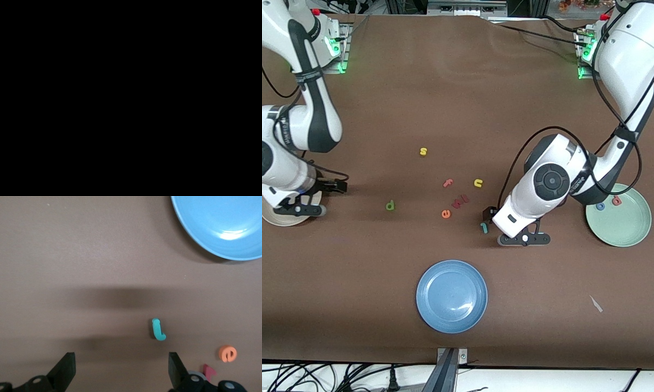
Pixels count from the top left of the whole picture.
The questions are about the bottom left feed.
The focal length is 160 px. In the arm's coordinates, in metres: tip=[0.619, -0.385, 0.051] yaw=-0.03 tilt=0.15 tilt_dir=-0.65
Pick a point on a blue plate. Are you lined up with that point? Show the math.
Blue plate: pixel (216, 224)
Where the gripper would land: (119, 331)
Error right in the picture ~ 0.137 m
Error up in the picture ~ 0.146 m
Picture right, in the arm's axes = (cos(yaw), sin(yaw)) = (cos(-0.03), sin(-0.03)) = (1.000, -0.030)
Picture up, in the arm's axes = (-sin(yaw), cos(yaw)) = (0.030, 1.000)
Move = error right * picture right + error up * picture up = 0.137 * (1.000, -0.030) + 0.146 * (0.030, 1.000) = (0.141, 0.142) m
New position = tip + move = (0.619, -0.385) + (0.141, 0.142) = (0.760, -0.243) m
Distance to move = sqrt(0.141**2 + 0.142**2) = 0.200 m
Lined up (within 0.02 m)? 0.200 >= 0.02, so no
